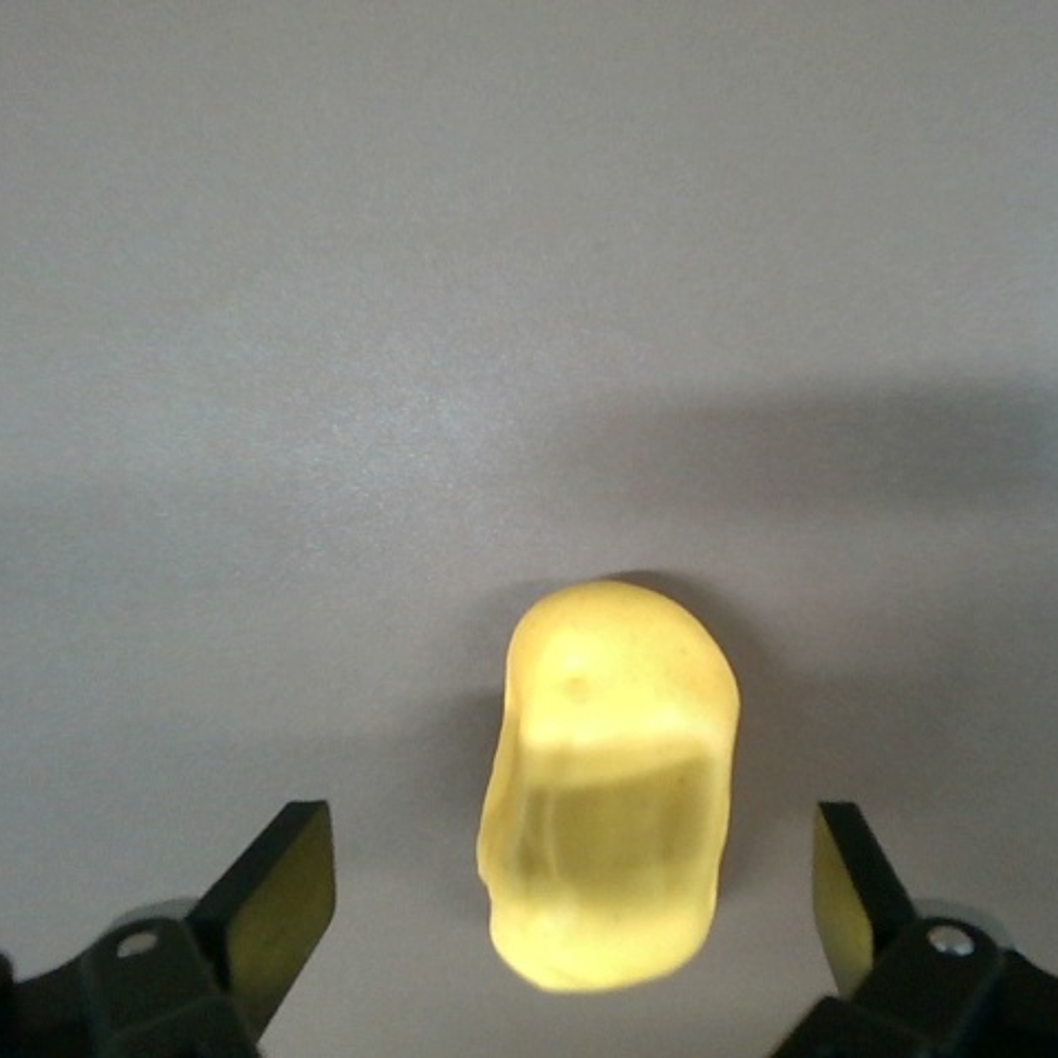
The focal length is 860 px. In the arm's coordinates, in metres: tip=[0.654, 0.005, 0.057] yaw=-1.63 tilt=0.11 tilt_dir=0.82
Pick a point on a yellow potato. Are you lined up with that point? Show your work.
Yellow potato: at (605, 825)
Going straight down, the gripper lands at: (578, 852)
Error right in the image ≈ 0.006 m
Error up in the image ≈ 0.005 m
Image right, in the arm's axes = (cos(yaw), sin(yaw)) = (cos(-1.63), sin(-1.63)) = (-0.059, -0.998)
Image up, in the arm's axes = (-sin(yaw), cos(yaw)) = (0.998, -0.059)
Move = error right · image right + error up · image up = 0.006 · (-0.059, -0.998) + 0.005 · (0.998, -0.059) = (0.005, -0.006) m
Goal = tip + move = (0.654, 0.005) + (0.005, -0.006) = (0.659, -0.001) m
Distance to move = √(0.005² + (-0.006)²) = 0.008 m
Lined up (within 0.02 m)? 0.008 < 0.02, so yes
